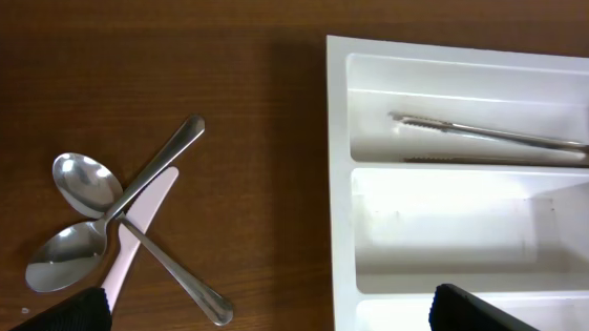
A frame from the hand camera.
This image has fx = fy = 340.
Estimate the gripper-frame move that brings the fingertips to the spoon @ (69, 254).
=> left by 6.3 in, down by 3.8 in and forward by 5.7 in
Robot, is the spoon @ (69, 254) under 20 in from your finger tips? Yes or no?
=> yes
